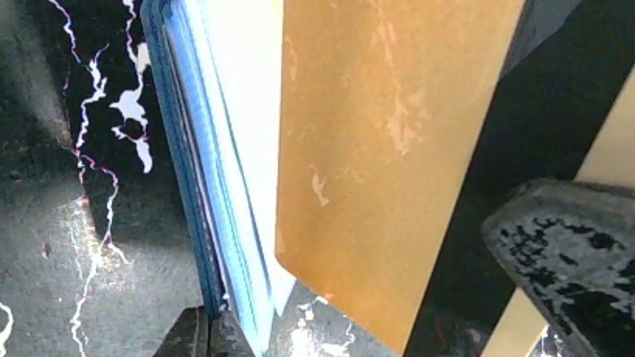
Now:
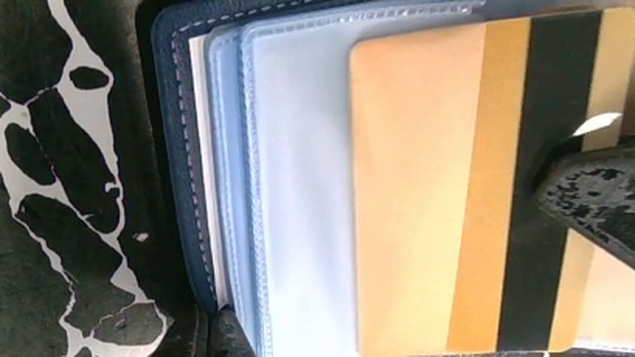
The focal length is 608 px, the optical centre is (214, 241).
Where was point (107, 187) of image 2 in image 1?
out of view
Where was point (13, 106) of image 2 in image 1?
out of view
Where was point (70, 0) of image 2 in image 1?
out of view
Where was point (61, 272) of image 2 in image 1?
out of view
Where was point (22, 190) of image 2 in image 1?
out of view
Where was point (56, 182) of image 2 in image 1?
out of view
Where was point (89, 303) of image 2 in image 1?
out of view
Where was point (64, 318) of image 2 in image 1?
out of view
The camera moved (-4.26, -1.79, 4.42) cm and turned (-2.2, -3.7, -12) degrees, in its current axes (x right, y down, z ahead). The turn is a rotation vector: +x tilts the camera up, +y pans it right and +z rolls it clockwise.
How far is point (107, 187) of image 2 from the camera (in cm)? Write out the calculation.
Same point in image 1: out of view, so can't triangulate
Depth by eye ~ 13.0 cm
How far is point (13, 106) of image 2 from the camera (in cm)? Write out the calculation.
Same point in image 1: out of view, so can't triangulate
Depth by eye ~ 11.7 cm
